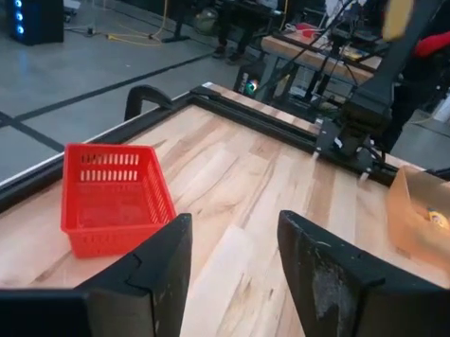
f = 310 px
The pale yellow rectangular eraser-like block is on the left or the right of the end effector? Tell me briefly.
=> The pale yellow rectangular eraser-like block? right.
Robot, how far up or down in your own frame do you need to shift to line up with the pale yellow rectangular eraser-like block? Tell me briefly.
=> 8.4 cm up in the tool frame.
